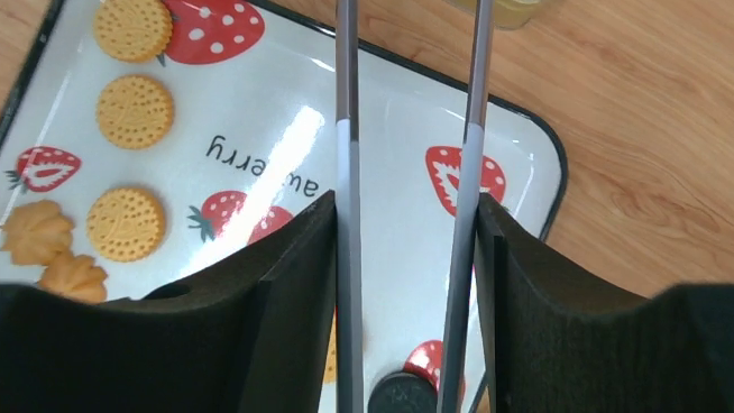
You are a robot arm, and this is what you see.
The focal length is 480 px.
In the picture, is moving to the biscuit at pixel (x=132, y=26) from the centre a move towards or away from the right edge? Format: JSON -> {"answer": "away from"}
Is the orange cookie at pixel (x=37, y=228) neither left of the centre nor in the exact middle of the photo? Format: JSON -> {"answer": "no"}
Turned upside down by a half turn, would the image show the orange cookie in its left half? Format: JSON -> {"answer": "no"}
